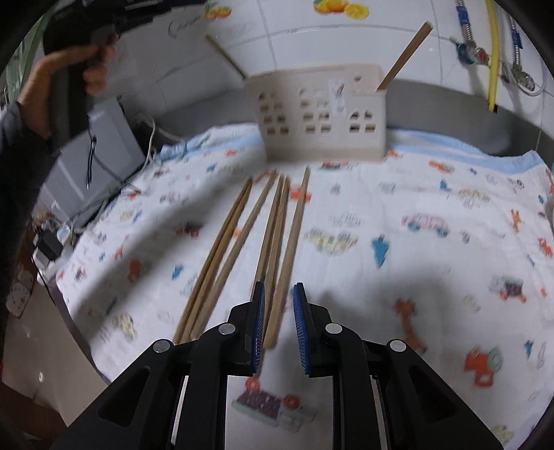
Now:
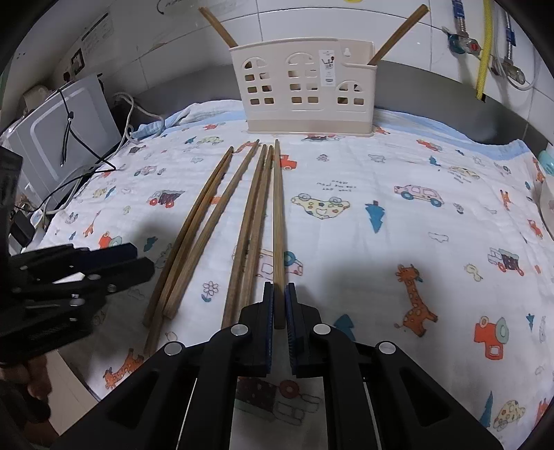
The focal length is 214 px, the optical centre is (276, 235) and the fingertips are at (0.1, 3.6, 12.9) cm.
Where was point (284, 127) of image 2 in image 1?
[300, 155]
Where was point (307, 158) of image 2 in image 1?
[321, 190]
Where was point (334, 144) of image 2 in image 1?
[347, 174]
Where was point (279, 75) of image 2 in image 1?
[292, 105]
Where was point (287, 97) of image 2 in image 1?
[301, 126]
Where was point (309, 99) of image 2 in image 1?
[322, 128]
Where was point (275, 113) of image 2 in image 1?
[291, 142]
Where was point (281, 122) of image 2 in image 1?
[297, 150]
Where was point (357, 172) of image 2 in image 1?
[367, 204]
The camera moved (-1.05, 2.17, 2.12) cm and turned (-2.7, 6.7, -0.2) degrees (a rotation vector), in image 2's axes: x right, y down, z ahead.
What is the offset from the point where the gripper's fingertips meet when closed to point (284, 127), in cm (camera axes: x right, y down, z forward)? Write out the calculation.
In image 1: (300, 155)
Lens distortion: too large to triangulate
Depth ≈ 28.0 cm
Right of the camera ≈ 1.1 cm
Down from the camera ≈ -15.6 cm
Offset = (right, down, depth) − fingertips = (1.1, -15.6, 28.0) − (0.1, 3.6, 12.9) = (1.0, -19.2, 15.1) cm
Between the fingers? no
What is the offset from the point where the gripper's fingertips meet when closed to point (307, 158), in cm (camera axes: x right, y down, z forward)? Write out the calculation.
In image 1: (321, 190)
Lens distortion: too large to triangulate
Depth ≈ 23.2 cm
Right of the camera ≈ 3.6 cm
Down from the camera ≈ -8.9 cm
Offset = (right, down, depth) − fingertips = (3.6, -8.9, 23.2) − (0.1, 3.6, 12.9) = (3.5, -12.5, 10.3) cm
Between the fingers? no
